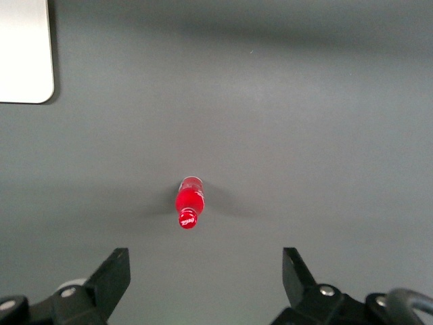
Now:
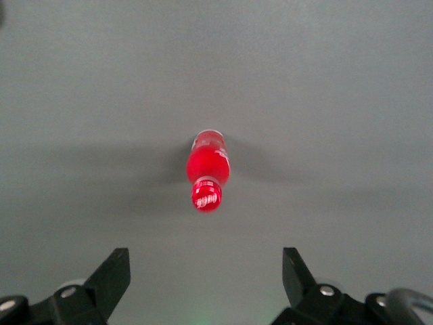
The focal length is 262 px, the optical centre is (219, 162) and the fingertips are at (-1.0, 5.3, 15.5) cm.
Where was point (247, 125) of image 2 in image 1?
[219, 175]
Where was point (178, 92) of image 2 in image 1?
[170, 150]
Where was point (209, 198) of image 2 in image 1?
[189, 220]
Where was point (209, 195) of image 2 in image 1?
[189, 218]
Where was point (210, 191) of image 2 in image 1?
[190, 215]
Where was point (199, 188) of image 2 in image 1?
[184, 214]
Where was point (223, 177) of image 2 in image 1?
[199, 209]
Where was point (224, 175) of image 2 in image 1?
[200, 208]
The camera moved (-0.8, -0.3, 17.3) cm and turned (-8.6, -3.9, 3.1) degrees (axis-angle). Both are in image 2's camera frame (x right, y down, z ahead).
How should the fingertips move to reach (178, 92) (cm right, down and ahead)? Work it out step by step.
In image 1: (170, 150)
Lens distortion: small
With the camera's turn undone = (170, 150) rotated by (8.6, 3.9, -3.1) degrees = (186, 113)
Disparity in y = 113 - 92 = 21 px
Pixels from centre = 113 - 162 = -49 px
Depth = (focal length × move down - pixels from centre × move ahead) / disparity = (262 × (-0.3) - (-49) × 17.3) / 21 = (-78.6 - (-847.7)) / 21 = 769.1 / 21 = 36.6 cm
Right of the camera = (x - centre x) × depth / focal length = (178 - 219) × 36.6 / 262 = -5.7 cm
Down from the camera = (y - centre y) × depth / focal length = (92 - 162) × 36.6 / 262 = -9.8 cm
From the fingertips = (right, down, depth) - fingertips = (-5.7, -9.8, 36.6) - (-1.0, 5.3, 15.5) = (-4.7, -15.1, 21.1) cm
Between the fingers? no
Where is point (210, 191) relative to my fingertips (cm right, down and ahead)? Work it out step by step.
In image 1: (190, 215)
Lens distortion: small
With the camera's turn undone = (190, 215) rotated by (8.6, 3.9, -3.1) degrees = (210, 176)
Disparity in y = 176 - 191 = -15 px
Pixels from centre = 176 - 162 = 14 px
Depth = (focal length × move down - pixels from centre × move ahead) / disparity = (262 × (-0.3) - 14 × 17.3) / (-15) = (-78.6 - 242.2) / (-15) = -320.8 / (-15) = 21.4 cm
Right of the camera = (x - centre x) × depth / focal length = (210 - 219) × 21.4 / 262 = -0.7 cm
Down from the camera = (y - centre y) × depth / focal length = (191 - 162) × 21.4 / 262 = 2.4 cm
From the fingertips = (right, down, depth) - fingertips = (-0.7, 2.4, 21.4) - (-1.0, 5.3, 15.5) = (0.3, -2.9, 5.9) cm
Between the fingers? no
